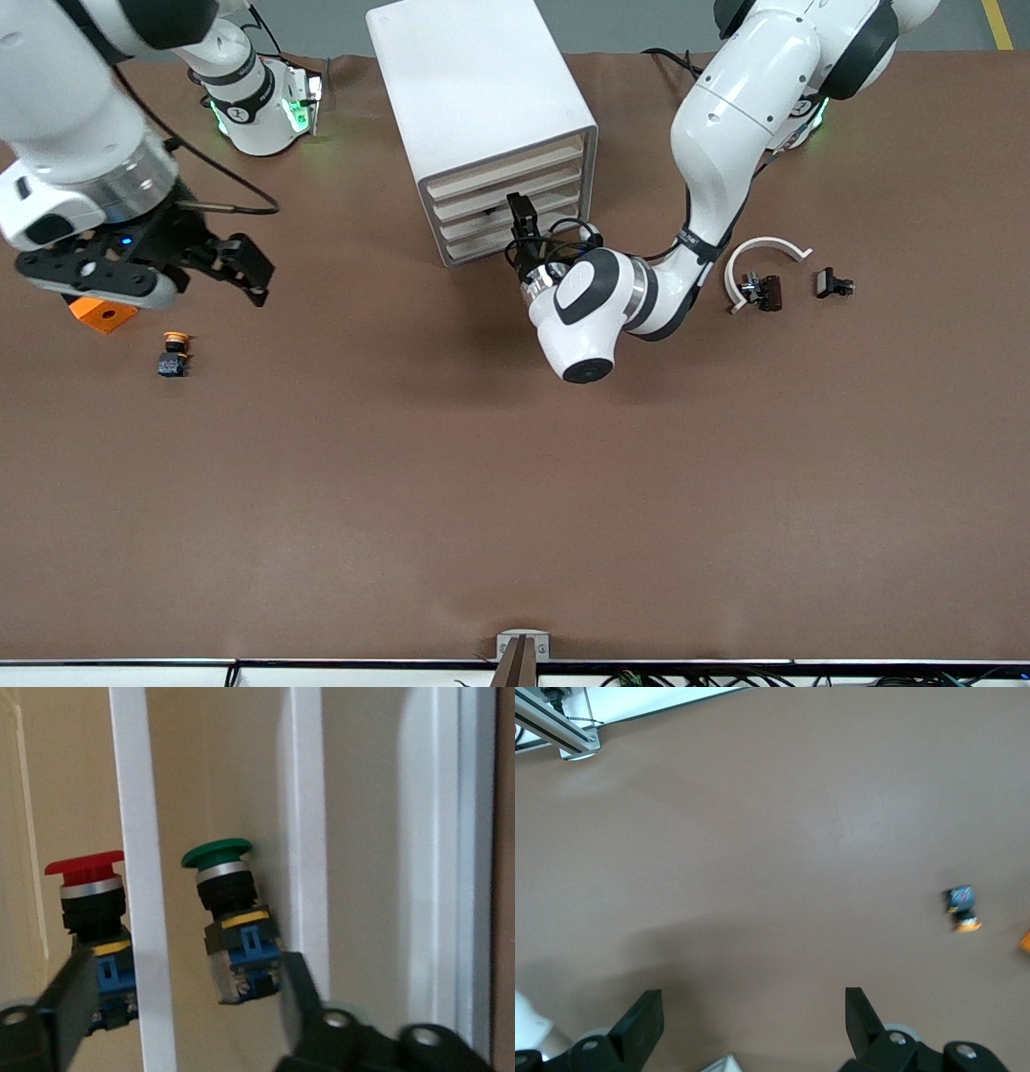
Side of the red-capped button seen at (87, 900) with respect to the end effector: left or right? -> left
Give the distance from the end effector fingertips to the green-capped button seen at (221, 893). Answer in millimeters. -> 71
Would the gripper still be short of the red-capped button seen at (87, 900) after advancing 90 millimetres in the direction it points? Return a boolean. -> False
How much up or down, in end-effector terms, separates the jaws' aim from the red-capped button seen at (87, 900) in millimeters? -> up by 18
